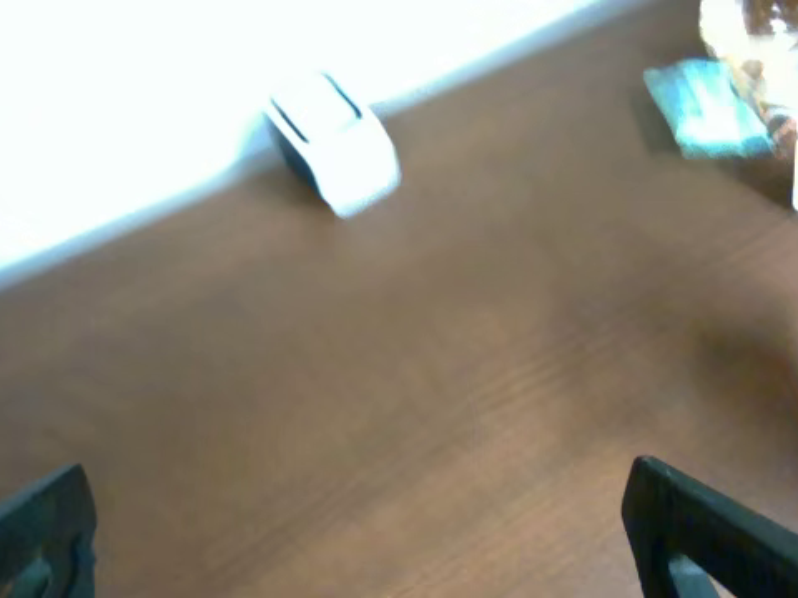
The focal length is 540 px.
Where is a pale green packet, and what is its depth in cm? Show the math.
Location: (717, 127)
Opposite edges: (673, 131), (737, 97)
Apparent span = √((737 − 673)² + (131 − 97)²) = 72 px
Real span ≈ 7.0 cm
Distance = focal length × real span ÷ apparent span = 540 × 7.0 ÷ 72 = 52.5 cm
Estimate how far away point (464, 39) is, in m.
0.677
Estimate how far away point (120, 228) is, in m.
0.599
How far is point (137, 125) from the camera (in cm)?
55.1
